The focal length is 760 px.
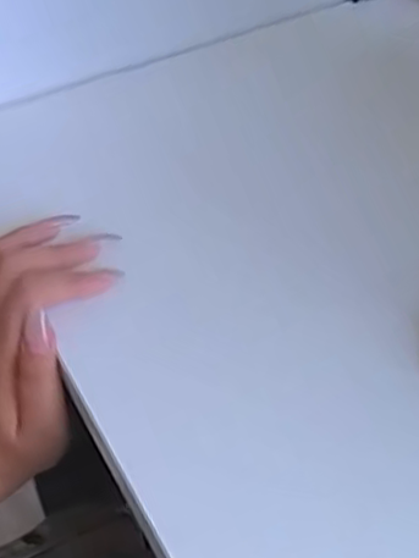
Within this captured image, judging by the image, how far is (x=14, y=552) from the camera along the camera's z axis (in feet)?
1.715

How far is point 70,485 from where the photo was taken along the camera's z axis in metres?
0.588

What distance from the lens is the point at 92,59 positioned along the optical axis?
0.515 metres

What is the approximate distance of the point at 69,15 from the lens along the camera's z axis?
1.588 feet

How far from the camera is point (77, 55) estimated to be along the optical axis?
19.96 inches

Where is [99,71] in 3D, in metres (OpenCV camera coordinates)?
(-0.078, -0.147, 0.523)

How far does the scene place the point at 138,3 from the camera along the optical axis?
0.507m

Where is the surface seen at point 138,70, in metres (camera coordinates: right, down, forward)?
(-0.052, -0.152, 0.539)

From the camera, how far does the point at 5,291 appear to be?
0.399 metres

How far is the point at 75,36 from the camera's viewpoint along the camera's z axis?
49.8 cm

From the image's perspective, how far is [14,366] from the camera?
0.390 metres

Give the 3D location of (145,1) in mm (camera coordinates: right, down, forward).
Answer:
(-44, -191, 509)
